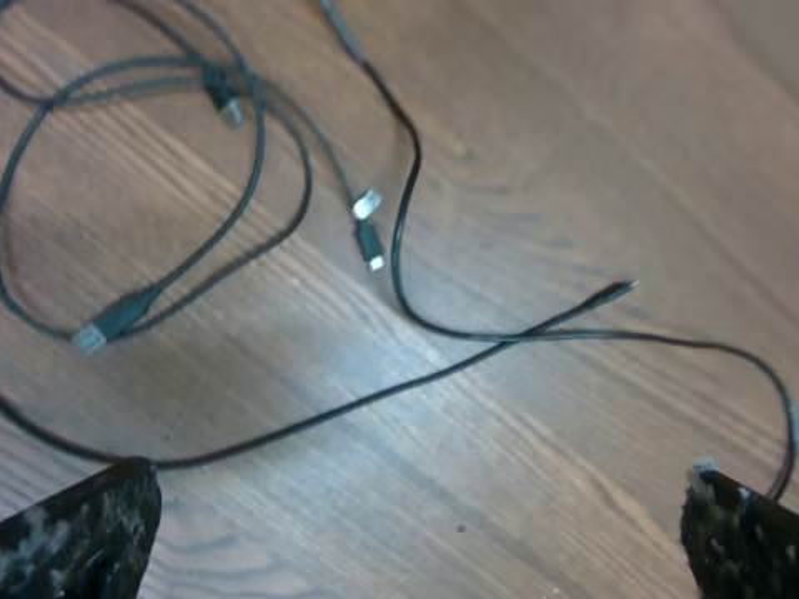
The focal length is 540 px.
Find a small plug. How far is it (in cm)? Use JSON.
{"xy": [124, 313], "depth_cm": 29.1}
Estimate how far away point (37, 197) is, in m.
0.291
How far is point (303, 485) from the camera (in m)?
0.323
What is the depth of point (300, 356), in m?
0.328
